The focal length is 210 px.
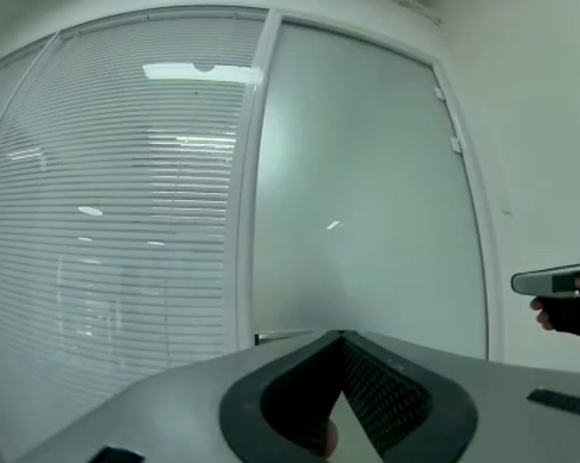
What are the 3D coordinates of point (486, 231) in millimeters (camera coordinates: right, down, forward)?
(841, 0, 671)

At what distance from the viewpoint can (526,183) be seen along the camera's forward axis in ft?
2.03

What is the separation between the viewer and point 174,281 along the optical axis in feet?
1.72

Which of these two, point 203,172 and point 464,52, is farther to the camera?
point 464,52

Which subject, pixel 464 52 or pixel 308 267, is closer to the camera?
pixel 308 267

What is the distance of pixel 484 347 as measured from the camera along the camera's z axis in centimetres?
59.1

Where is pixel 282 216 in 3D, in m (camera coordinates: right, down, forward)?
(-0.023, -0.045, 0.627)

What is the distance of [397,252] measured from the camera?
0.64 metres

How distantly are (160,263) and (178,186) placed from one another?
0.695 feet

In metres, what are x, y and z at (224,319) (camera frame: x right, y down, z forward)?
(-0.168, 0.219, 0.513)

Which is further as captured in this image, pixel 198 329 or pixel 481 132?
pixel 481 132

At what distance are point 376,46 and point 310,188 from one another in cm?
95.8

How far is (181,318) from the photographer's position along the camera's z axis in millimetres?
507

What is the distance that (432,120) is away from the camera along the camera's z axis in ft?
2.60

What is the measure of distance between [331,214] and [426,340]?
1.837 ft

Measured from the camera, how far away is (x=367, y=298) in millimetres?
605

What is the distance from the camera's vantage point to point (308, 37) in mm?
794

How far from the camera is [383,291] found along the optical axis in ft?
2.01

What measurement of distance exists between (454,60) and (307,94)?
129.0 centimetres

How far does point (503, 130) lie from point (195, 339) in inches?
63.49

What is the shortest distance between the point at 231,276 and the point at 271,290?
0.12 m
